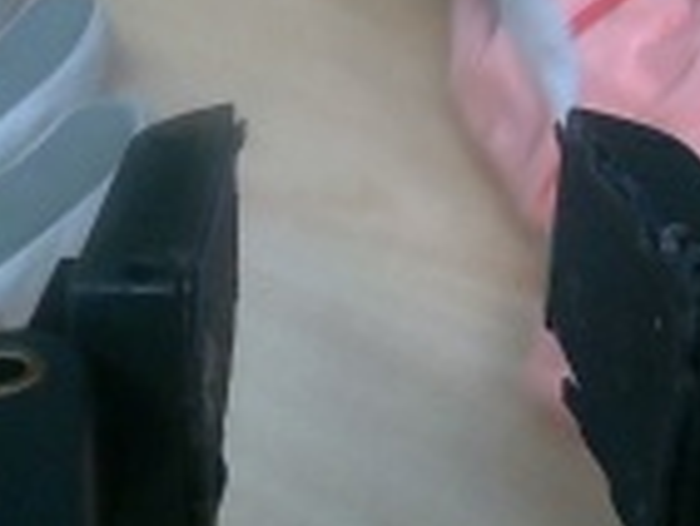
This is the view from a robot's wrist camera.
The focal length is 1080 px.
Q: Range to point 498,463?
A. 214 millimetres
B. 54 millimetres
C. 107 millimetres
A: A
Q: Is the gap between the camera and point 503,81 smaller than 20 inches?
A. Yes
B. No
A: A
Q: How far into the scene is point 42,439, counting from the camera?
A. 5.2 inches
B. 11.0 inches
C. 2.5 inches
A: C
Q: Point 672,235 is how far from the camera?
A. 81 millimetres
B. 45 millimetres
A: A
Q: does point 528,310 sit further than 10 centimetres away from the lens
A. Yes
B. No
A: A
